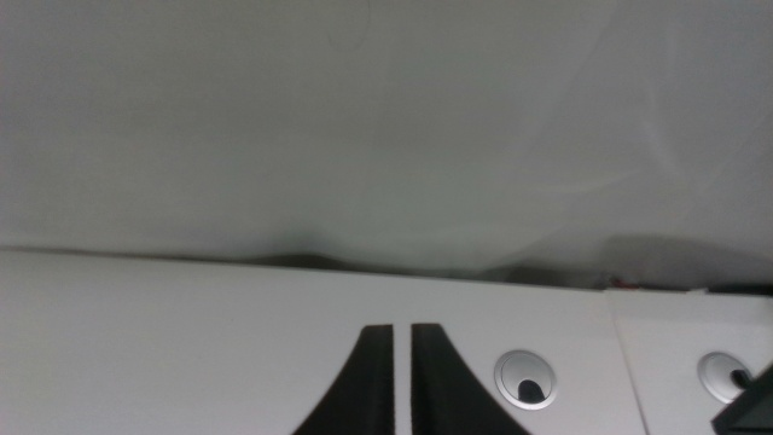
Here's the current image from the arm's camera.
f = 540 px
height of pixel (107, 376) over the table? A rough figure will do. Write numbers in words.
Zero millimetres.
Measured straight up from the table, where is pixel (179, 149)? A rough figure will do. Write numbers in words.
One hundred thirty-seven millimetres.
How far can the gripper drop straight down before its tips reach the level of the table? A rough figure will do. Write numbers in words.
Three hundred forty-one millimetres.
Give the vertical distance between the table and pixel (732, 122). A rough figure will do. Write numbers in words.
One hundred ninety-two millimetres.
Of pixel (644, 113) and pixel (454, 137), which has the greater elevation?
Pixel (644, 113).
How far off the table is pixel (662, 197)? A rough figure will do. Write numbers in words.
Ninety-six millimetres.
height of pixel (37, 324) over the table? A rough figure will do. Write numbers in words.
Zero millimetres.
